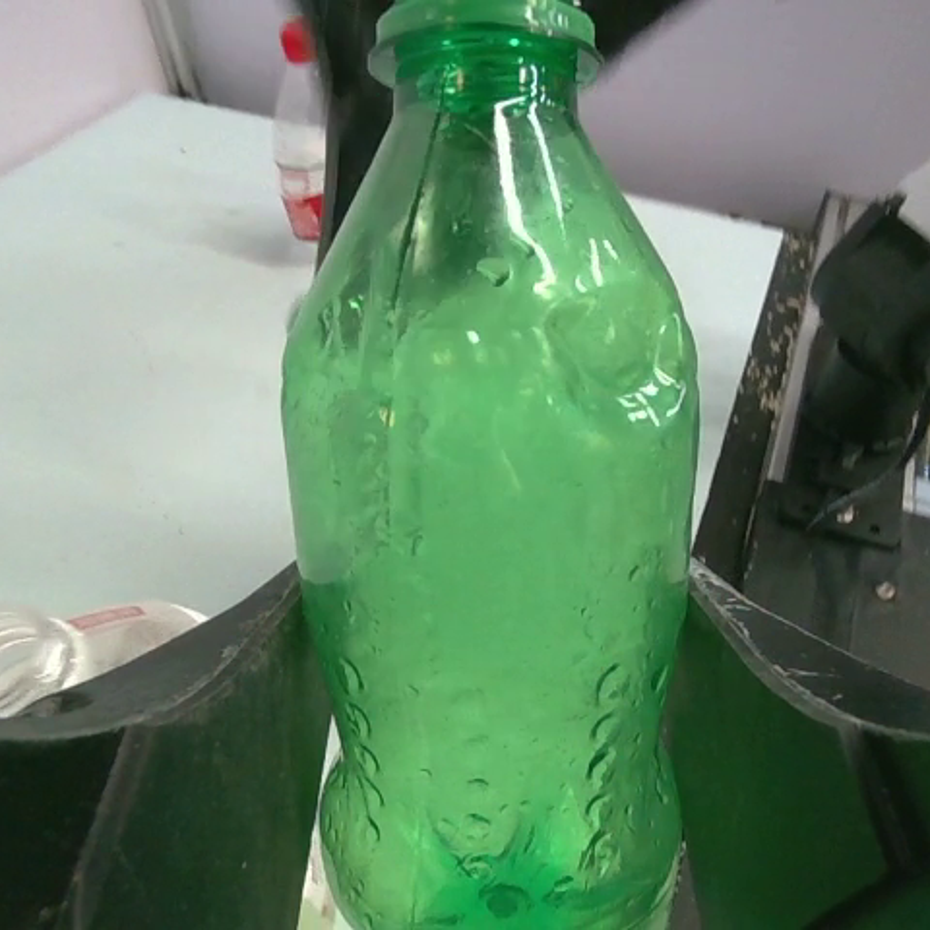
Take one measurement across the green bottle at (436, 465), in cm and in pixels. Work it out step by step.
Physical span ≈ 5.8 cm
Edge pixels: (287, 465), (694, 465)
Span in pixels = 694 - 287 = 407 px
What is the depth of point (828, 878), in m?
0.069
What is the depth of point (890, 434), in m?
0.477
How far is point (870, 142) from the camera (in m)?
0.673
